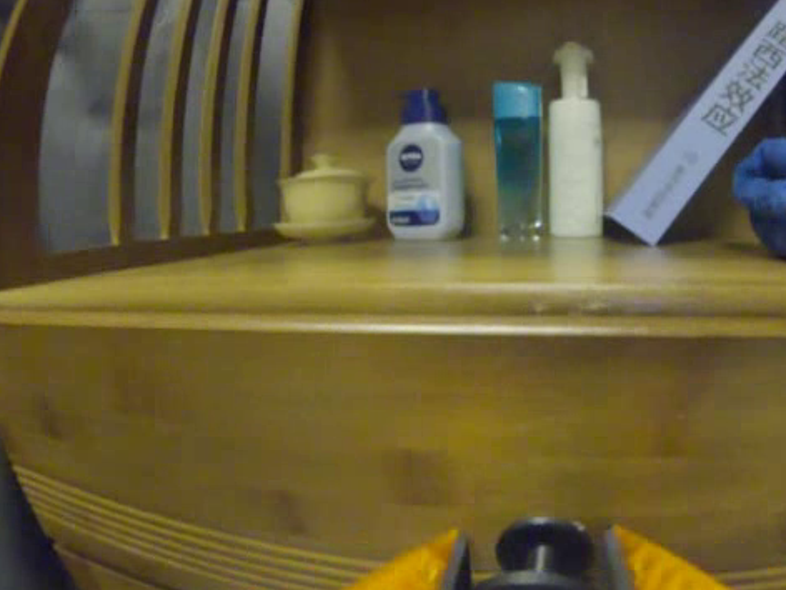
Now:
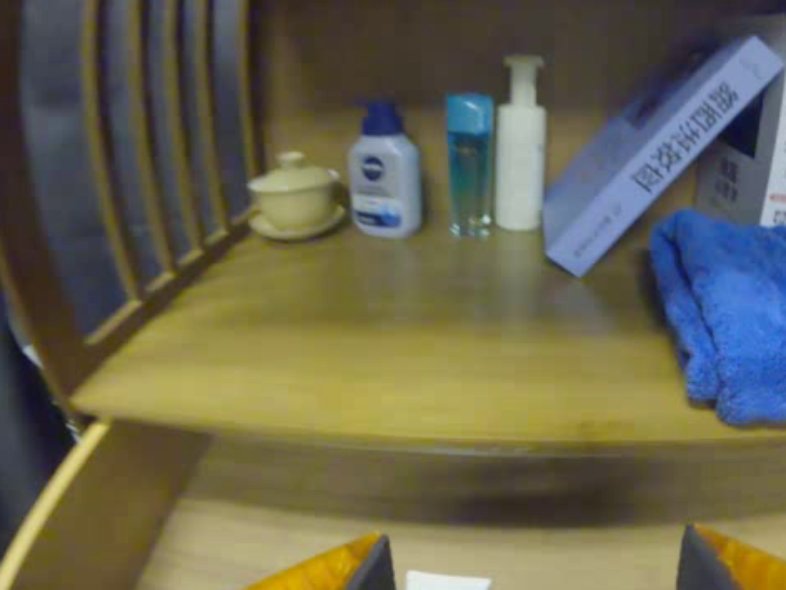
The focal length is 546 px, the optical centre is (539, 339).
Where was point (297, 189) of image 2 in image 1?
[325, 176]
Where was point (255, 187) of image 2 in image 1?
[284, 183]
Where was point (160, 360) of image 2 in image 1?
[110, 283]
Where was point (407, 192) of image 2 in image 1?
[448, 184]
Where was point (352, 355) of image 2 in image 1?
[342, 269]
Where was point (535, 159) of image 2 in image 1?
[592, 154]
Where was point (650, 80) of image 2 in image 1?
[705, 85]
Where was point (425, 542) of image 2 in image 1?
hidden
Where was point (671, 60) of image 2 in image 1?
[723, 64]
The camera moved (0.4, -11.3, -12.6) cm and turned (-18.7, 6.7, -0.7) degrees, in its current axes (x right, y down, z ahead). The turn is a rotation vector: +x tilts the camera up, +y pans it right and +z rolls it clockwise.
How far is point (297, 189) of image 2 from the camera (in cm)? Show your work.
Same point in image 1: (325, 176)
Lens distortion: too large to triangulate
Depth by eye ≈ 43.5 cm
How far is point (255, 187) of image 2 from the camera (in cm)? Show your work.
Same point in image 1: (284, 183)
Lens distortion: too large to triangulate
Depth by eye ≈ 43.9 cm
